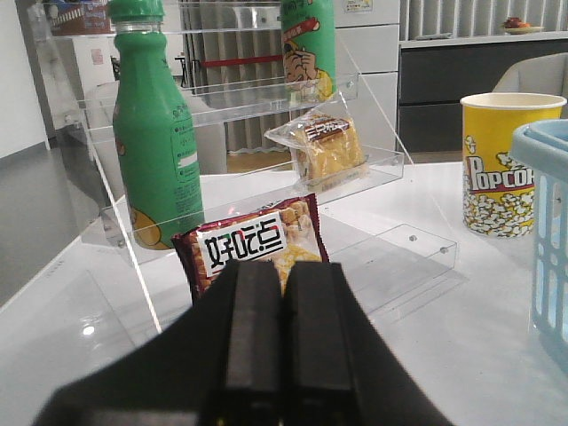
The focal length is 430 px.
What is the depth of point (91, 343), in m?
0.42
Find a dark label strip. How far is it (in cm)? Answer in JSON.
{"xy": [327, 129], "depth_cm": 47.7}
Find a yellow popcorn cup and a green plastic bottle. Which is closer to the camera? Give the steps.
Yellow popcorn cup: at (501, 163), depth ≈ 53.8 cm
Green plastic bottle: at (156, 134), depth ≈ 34.9 cm
Compare the depths: 34.9 < 53.8
Closer: green plastic bottle
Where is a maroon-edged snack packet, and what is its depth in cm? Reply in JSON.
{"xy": [252, 248], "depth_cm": 36.9}
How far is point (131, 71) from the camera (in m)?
0.34
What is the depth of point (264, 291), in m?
0.10
